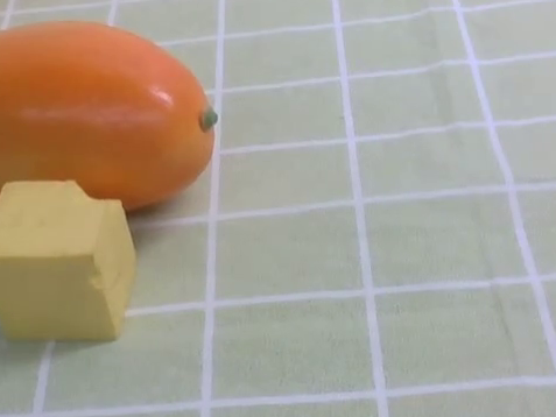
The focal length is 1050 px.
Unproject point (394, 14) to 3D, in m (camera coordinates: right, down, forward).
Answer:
(0.044, -0.074, 0.414)

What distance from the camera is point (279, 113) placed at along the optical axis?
14.87 inches

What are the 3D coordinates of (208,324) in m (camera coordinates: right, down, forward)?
(-0.020, 0.034, 0.306)

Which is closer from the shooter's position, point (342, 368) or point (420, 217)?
point (342, 368)

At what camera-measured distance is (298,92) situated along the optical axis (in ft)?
1.26

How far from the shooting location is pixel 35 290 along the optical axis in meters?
0.30

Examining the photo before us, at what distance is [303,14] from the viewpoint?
16.67 inches

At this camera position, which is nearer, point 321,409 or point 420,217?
point 321,409

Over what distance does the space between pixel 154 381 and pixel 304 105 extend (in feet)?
0.42

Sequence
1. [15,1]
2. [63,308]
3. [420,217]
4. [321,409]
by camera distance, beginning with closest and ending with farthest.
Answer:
[321,409] → [63,308] → [420,217] → [15,1]

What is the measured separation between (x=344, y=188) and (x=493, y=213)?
0.158 ft

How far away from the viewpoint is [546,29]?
389mm

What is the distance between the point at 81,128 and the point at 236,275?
0.211 ft

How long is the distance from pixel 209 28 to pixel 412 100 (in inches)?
3.85

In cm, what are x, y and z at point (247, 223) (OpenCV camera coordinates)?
(-1.0, 0.5, 33.7)

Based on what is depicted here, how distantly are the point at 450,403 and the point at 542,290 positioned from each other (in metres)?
0.05

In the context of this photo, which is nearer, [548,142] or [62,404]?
[62,404]

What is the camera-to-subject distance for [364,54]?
1.302 feet

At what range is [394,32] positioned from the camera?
405 millimetres

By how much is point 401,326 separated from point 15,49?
14.8cm

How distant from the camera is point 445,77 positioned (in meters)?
0.38

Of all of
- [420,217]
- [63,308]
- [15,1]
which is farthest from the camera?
[15,1]

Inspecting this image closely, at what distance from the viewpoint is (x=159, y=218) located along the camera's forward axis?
13.53 inches
